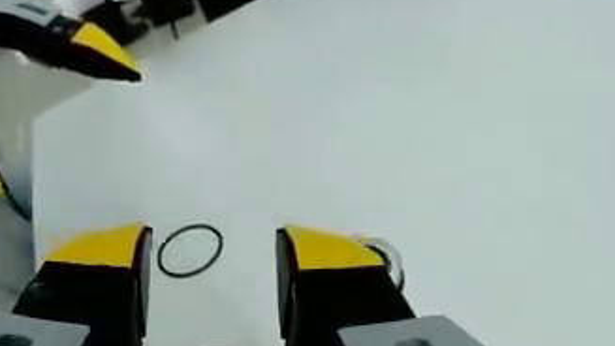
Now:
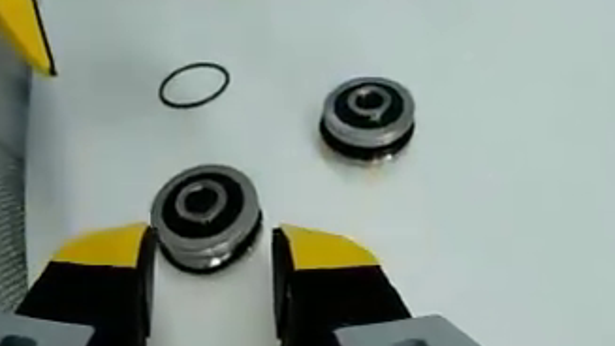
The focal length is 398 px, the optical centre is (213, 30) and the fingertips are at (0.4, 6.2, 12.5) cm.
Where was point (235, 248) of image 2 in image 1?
out of view
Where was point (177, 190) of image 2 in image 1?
out of view
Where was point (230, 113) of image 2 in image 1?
[226, 276]
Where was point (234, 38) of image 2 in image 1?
[224, 165]
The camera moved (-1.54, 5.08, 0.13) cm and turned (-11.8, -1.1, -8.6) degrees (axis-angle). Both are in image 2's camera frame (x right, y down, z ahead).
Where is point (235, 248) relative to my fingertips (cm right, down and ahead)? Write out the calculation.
Same point in image 1: out of view, so can't triangulate
Depth ~ 12.2 cm
Right of the camera ~ 0.7 cm
Down from the camera ~ 7.5 cm
From the fingertips = (right, down, depth) - fingertips = (0.7, 7.5, 12.2) - (0.4, 6.2, 12.5) = (0.3, 1.3, -0.3) cm
Is that point where the fingertips would close? maybe
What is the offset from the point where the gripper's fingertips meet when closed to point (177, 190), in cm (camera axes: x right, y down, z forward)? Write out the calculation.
Same point in image 1: out of view, so can't triangulate
Depth ~ 14.6 cm
Right of the camera ~ -1.4 cm
Down from the camera ~ 6.3 cm
From the fingertips = (right, down, depth) - fingertips = (-1.4, 6.3, 14.6) - (0.4, 6.2, 12.5) = (-1.8, 0.1, 2.1) cm
Is that point where the fingertips would close? no
